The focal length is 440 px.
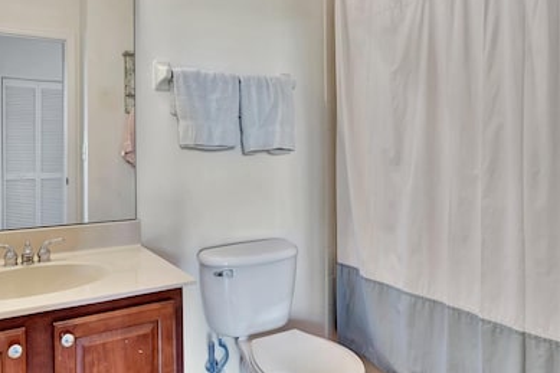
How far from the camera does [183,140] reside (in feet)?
5.82

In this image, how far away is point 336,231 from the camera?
2339 mm

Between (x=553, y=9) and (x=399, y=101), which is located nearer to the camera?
(x=553, y=9)

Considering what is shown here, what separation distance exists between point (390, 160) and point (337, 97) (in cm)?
44

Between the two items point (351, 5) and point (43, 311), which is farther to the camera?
point (351, 5)

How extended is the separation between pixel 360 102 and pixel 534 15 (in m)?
0.76

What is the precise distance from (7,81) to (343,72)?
1.45 meters

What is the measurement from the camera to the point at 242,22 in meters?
1.97

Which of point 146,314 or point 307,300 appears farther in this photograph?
point 307,300

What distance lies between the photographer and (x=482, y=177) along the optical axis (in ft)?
5.48

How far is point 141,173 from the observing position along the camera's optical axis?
175cm

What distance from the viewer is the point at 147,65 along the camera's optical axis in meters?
1.73

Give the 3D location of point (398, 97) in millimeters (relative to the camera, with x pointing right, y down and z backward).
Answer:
(489, -382, -1934)

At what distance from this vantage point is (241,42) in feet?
6.47

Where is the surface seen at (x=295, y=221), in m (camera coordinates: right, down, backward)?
(0.07, 0.17, -2.22)

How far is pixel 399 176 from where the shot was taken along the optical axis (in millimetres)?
1966

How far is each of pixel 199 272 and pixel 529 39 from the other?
1.47 meters

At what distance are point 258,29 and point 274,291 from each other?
3.86 feet

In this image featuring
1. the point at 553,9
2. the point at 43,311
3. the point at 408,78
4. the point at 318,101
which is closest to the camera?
the point at 43,311

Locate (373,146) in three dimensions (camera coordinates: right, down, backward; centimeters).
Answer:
(41, -18, -204)

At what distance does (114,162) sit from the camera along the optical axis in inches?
66.2

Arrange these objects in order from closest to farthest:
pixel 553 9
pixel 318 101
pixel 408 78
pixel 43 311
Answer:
pixel 43 311 < pixel 553 9 < pixel 408 78 < pixel 318 101

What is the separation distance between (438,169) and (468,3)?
2.03 ft
